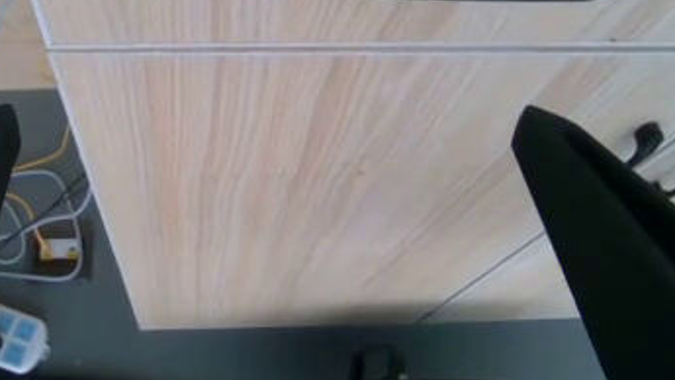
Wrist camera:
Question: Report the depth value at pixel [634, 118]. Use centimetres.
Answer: 49.1

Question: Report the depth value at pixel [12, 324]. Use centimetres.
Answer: 90.4

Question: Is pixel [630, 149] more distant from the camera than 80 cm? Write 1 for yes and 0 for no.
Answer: 0

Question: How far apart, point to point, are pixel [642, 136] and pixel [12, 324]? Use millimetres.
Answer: 829

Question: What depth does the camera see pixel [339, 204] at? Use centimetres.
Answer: 57.2

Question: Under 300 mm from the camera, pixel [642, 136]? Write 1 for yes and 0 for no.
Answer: 0

